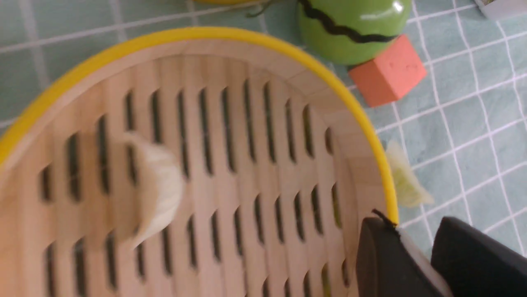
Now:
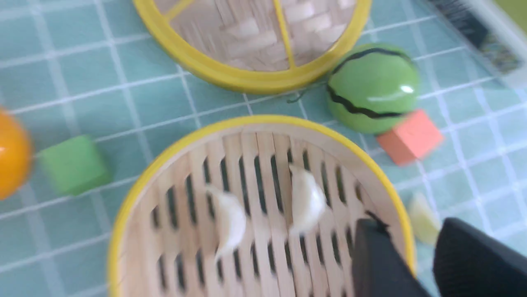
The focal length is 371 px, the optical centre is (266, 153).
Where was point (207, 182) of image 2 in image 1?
[129, 127]
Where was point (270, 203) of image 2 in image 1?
[217, 158]
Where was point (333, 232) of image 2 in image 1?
[297, 197]
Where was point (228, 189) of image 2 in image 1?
[159, 138]
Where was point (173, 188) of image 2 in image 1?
[76, 136]
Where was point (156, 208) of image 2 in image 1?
[48, 168]
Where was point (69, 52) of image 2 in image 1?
out of view
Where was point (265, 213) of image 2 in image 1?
[210, 174]
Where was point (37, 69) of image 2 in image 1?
out of view
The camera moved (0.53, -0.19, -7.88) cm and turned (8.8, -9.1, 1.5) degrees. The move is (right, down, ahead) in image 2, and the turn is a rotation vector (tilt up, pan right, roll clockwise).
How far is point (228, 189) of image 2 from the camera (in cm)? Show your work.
Same point in image 1: (159, 138)
Lens distortion: small
Without the rotation = (159, 138) rotated by (-8.8, 9.1, -1.5) degrees = (221, 197)
Parallax in y = 197 - 189 = 8 px, too small to triangulate
Depth by eye ≈ 29.3 cm
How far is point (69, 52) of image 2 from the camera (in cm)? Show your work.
Same point in image 1: out of view, so can't triangulate
Depth by eye ≈ 30.8 cm
